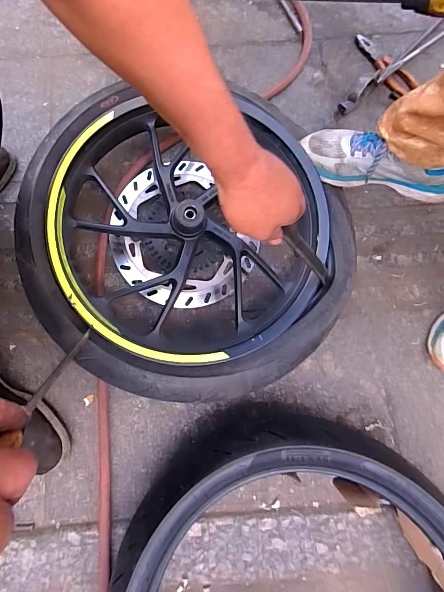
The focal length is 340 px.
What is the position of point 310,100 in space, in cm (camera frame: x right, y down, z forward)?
(18.8, -43.3, 69.7)

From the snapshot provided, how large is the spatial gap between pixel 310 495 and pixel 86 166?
0.68 meters

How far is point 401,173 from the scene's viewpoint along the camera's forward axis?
542mm

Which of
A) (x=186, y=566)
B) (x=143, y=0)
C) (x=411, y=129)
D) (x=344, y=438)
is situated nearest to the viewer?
(x=143, y=0)

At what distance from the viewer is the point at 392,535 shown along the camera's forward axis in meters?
0.68

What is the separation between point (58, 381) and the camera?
0.60 m

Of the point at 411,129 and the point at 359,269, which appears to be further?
the point at 359,269

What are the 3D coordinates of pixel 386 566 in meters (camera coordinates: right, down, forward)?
(0.254, 0.421, 0.675)

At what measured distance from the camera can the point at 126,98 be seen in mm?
514

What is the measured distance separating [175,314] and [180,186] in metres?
0.25

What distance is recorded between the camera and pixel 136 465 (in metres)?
0.63

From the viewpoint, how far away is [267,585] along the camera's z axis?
64.6 centimetres

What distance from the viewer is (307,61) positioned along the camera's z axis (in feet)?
2.32

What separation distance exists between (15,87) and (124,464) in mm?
796

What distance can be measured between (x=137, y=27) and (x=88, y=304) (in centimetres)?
39.4

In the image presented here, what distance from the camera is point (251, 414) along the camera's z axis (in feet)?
2.10

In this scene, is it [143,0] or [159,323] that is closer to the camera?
[143,0]

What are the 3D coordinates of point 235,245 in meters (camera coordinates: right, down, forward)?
(0.018, -0.093, 0.567)

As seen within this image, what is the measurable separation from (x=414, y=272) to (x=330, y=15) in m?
0.62

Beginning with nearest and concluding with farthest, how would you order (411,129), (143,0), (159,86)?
(143,0)
(159,86)
(411,129)

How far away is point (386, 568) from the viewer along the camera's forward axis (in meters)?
0.67

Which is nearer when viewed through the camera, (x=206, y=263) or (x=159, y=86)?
(x=159, y=86)

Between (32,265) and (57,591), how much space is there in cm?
52.7
